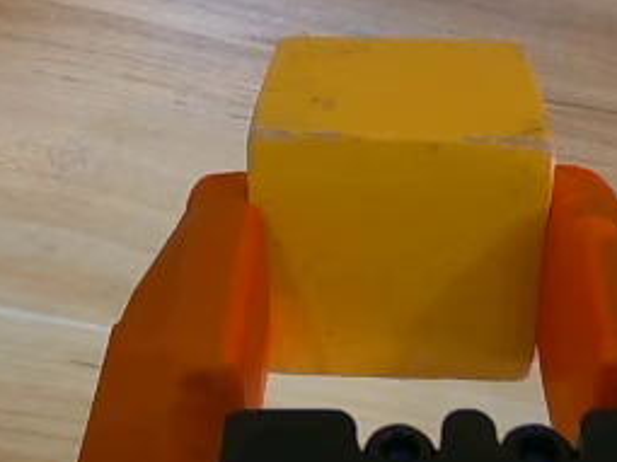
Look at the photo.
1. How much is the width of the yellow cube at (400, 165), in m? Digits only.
0.040
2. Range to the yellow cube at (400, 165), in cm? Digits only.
12.6
